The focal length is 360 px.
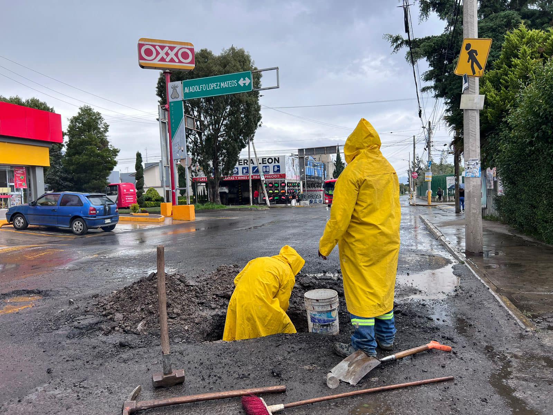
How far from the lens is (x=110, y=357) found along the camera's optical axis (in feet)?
11.7

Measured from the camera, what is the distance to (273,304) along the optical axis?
3752 mm

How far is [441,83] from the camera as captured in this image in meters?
18.5

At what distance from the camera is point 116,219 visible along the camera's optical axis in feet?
48.6

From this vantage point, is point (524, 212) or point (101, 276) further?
point (524, 212)

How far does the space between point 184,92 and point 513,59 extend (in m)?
14.5

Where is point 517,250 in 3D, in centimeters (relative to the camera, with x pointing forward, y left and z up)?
(823, -545, -97)

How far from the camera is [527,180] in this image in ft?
31.2

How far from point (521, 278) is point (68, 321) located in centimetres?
676

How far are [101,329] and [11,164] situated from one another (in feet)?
56.7

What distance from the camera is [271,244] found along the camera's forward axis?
10.8 metres

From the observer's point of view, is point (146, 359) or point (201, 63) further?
point (201, 63)

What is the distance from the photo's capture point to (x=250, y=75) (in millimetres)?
17922

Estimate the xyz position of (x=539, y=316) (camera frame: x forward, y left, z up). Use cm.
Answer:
(426, -308, -128)

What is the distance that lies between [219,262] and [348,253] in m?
5.33

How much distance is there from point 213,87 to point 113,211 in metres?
7.97

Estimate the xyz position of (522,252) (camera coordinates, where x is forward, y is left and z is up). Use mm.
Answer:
(7945, -5374, -984)

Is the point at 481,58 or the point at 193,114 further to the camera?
the point at 193,114

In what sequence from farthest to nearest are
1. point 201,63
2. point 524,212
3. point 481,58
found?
point 201,63
point 524,212
point 481,58

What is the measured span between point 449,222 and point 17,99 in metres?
45.2

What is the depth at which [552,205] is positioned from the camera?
8.05 meters

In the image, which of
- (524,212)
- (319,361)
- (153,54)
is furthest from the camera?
(153,54)

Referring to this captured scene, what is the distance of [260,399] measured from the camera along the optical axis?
2.53 meters
